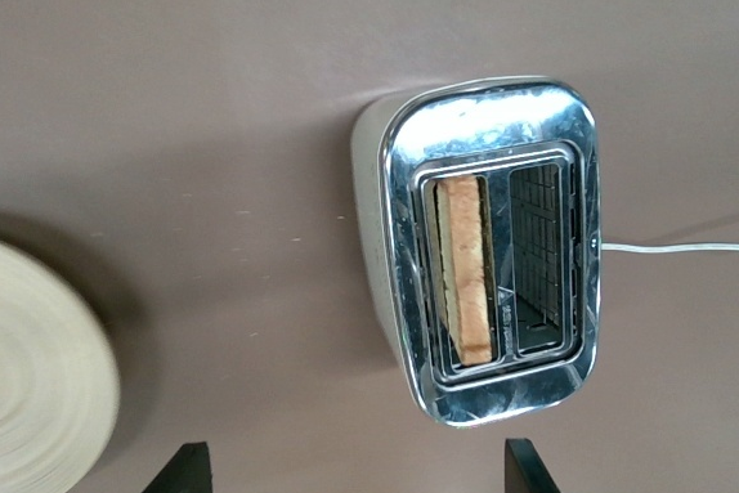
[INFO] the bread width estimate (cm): 2.8
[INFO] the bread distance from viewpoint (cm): 32.0
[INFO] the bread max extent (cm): 12.3
